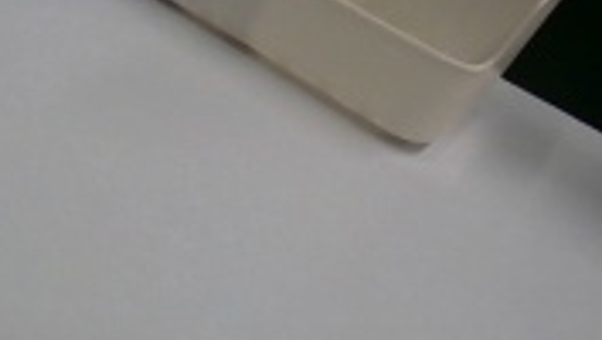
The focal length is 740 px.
(1) tray visible? Reply YES or NO.
Solution: YES
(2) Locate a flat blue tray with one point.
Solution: I'd need a view that shows the flat blue tray, and this one doesn't.
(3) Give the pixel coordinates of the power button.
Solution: This photo doesn't show any power button.
